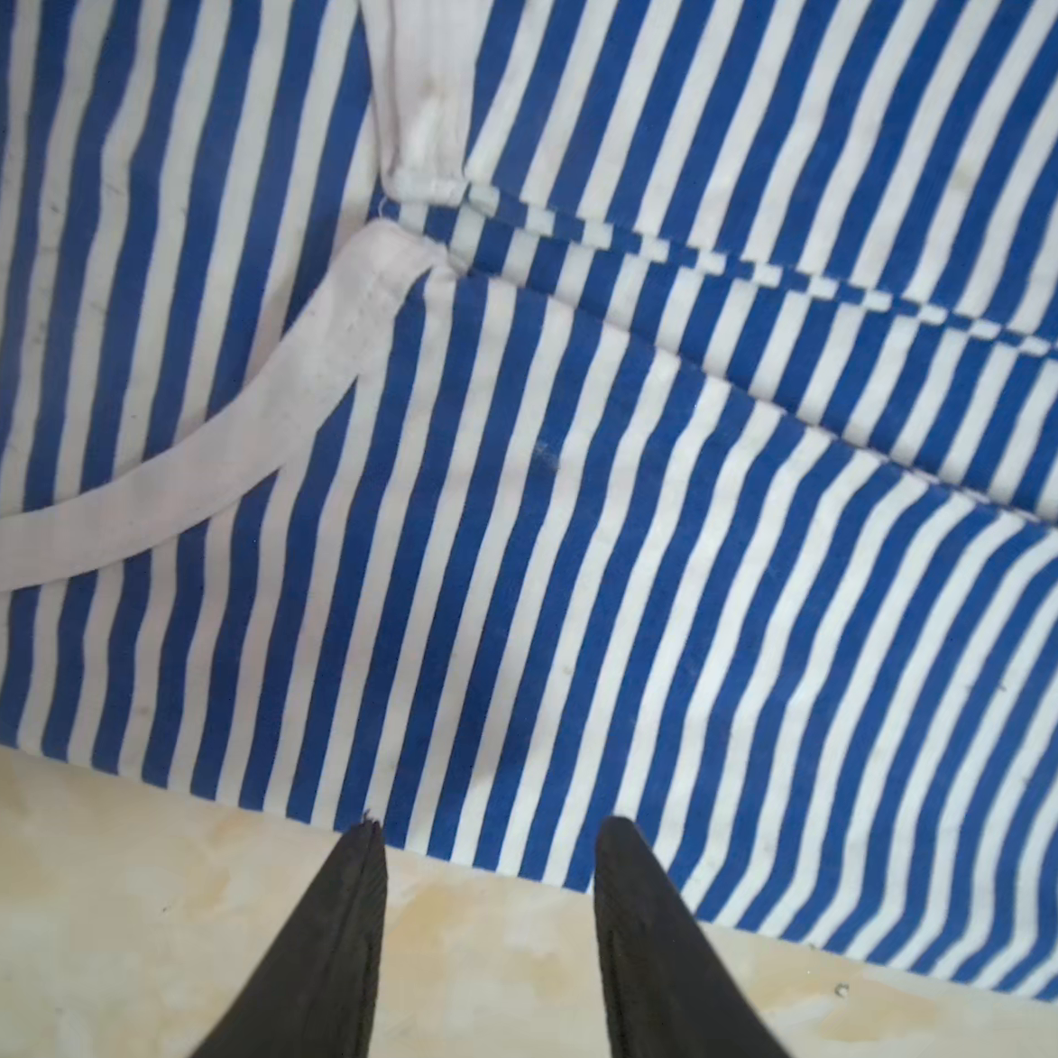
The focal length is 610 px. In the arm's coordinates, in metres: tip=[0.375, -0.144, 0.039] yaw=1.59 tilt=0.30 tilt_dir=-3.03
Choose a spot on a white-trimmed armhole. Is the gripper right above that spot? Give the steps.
White-trimmed armhole: at (422, 35)
Going straight down, the gripper lands at: (478, 758)
Gap right in the image ≈ -0.009 m
Gap up in the image ≈ 0.122 m
Image right, in the arm's axes = (cos(yaw), sin(yaw)) = (cos(1.59), sin(1.59)) = (-0.019, 1.000)
Image up, in the arm's axes = (-sin(yaw), cos(yaw)) = (-1.000, -0.019)
Move = gap right × image right + gap up × image up = -0.009 × (-0.019, 1.000) + 0.122 × (-1.000, -0.019) = (-0.122, -0.011) m
Goal = tip + move = (0.375, -0.144) + (-0.122, -0.011) = (0.253, -0.155) m
Distance to move = √((-0.122)² + (-0.011)²) = 0.122 m
Lined up (within 0.02 m)? 0.122 ≥ 0.02, so no
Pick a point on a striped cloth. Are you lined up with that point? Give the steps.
Striped cloth: at (777, 505)
Going straight down, the gripper lands at: (478, 758)
Gap right in the image ≈ 0.056 m
Gap up in the image ≈ 0.049 m
Image right, in the arm's axes = (cos(yaw), sin(yaw)) = (cos(1.59), sin(1.59)) = (-0.019, 1.000)
Image up, in the arm's axes = (-sin(yaw), cos(yaw)) = (-1.000, -0.019)
Move = gap right × image right + gap up × image up = 0.056 × (-0.019, 1.000) + 0.049 × (-1.000, -0.019) = (-0.050, 0.055) m
Goal = tip + move = (0.375, -0.144) + (-0.050, 0.055) = (0.325, -0.089) m
Distance to move = √((-0.050)² + 0.055²) = 0.074 m
Lined up (within 0.02 m)? 0.074 ≥ 0.02, so no
